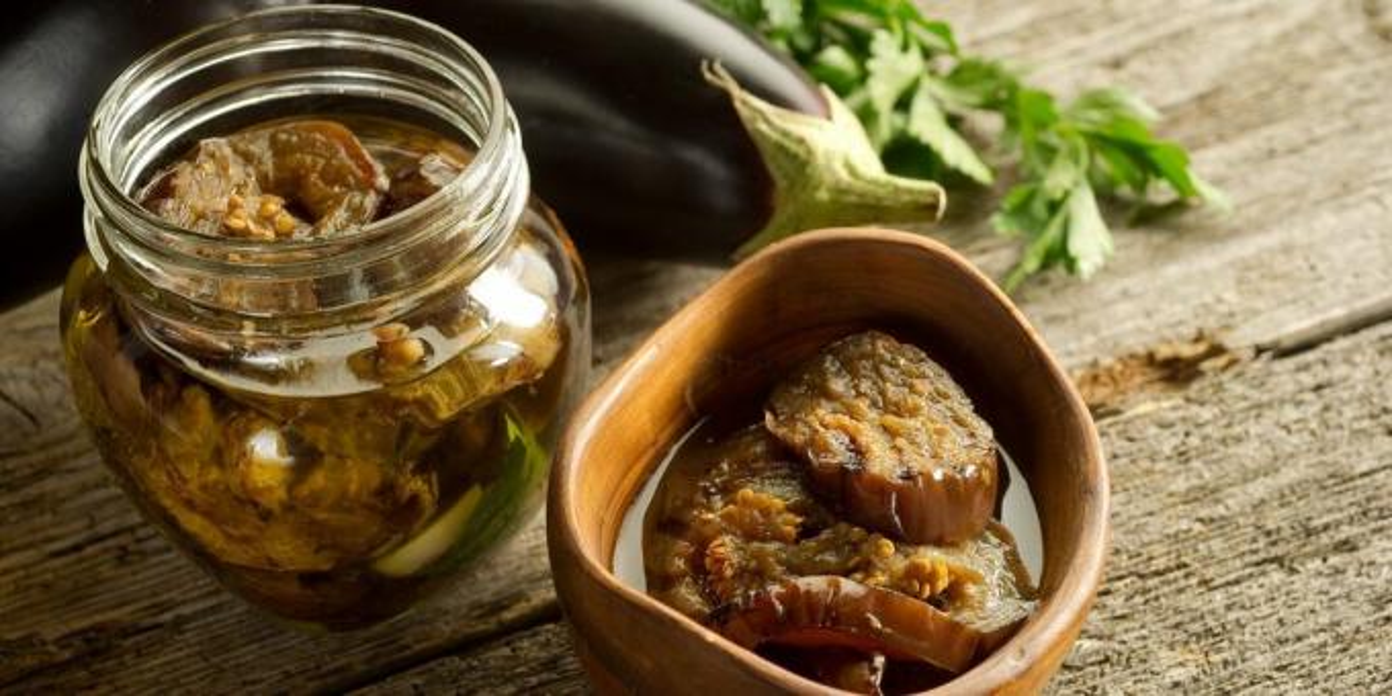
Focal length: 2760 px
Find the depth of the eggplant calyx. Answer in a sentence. I'd estimate 48.0 cm.
